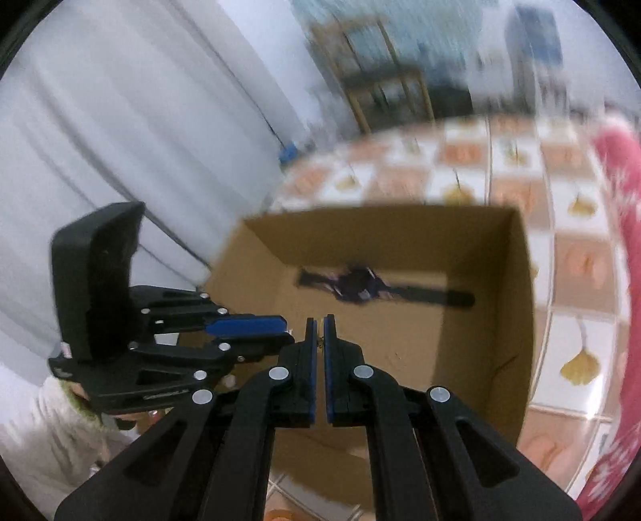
(1) I need to know: is the point at 123,178 over 60 inches from the camera?
Solution: No
(2) Along the viewing direction, how far away is the point at 296,156? Roughly is fine.
Solution: Approx. 60 inches
(3) The point at 480,99 is how far from the camera? Roughly is fine.
Solution: Approx. 41 inches
